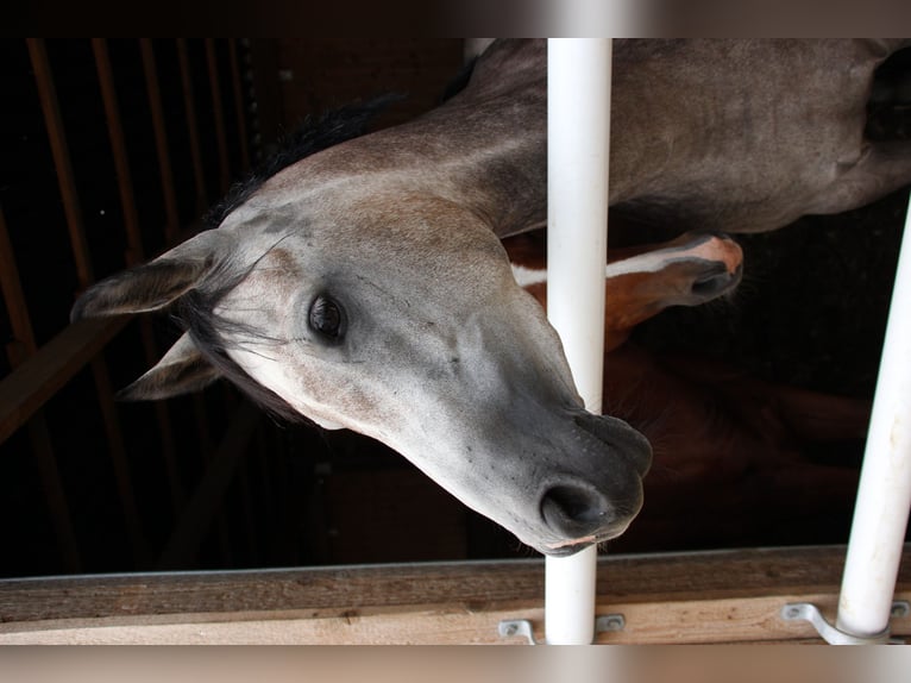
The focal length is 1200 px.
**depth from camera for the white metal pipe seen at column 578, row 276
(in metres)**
1.3 metres

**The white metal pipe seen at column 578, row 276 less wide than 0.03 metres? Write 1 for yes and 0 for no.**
0

